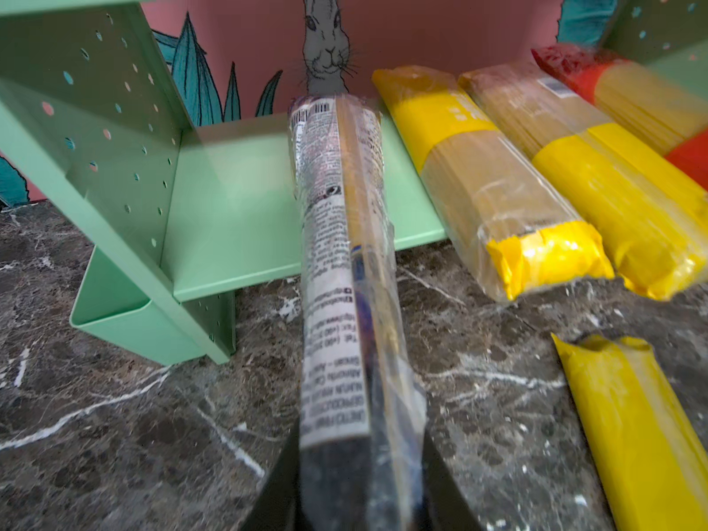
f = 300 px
shelf pixel - (228, 198)
nearest pick (the spot at pixel (66, 475), the spot at pixel (317, 337)) - The spot at pixel (317, 337).
